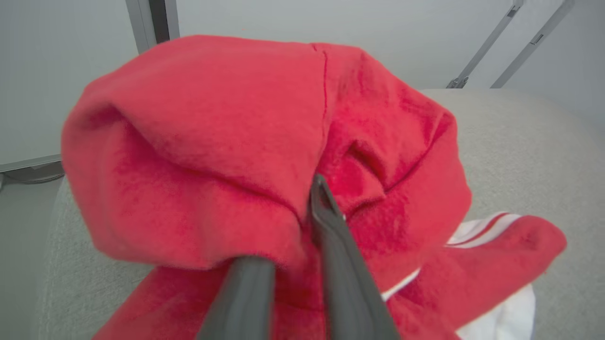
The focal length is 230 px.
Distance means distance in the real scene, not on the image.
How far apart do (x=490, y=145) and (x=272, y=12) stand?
0.458m

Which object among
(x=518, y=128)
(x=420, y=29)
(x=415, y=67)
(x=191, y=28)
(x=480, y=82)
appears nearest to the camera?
(x=518, y=128)

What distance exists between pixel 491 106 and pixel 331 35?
1.258ft

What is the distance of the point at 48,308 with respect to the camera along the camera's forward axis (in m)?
0.119

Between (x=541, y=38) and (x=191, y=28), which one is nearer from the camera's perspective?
(x=191, y=28)

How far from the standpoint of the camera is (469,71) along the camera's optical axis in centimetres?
91.1

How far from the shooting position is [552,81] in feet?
2.221

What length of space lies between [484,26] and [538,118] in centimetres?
54.9

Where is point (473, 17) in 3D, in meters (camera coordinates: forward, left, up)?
(0.722, -0.565, 0.492)

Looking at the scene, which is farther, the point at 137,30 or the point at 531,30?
the point at 531,30

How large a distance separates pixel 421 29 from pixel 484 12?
268mm

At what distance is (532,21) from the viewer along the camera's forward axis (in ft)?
2.328

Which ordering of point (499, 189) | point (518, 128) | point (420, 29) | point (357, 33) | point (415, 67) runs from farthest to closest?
point (415, 67)
point (420, 29)
point (357, 33)
point (518, 128)
point (499, 189)

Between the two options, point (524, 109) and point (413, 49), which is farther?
point (413, 49)

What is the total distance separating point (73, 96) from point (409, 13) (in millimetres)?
800

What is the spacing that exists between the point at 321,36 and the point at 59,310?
0.620 meters

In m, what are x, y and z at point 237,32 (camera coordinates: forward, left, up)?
(0.465, 0.129, 0.277)

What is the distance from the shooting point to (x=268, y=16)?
0.469 metres

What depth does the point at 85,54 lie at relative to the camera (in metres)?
0.374

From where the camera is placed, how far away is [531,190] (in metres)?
0.265

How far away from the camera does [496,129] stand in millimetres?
351

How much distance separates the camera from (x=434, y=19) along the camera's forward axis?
66.4 centimetres

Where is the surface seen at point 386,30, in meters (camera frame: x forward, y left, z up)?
(0.626, -0.236, 0.379)
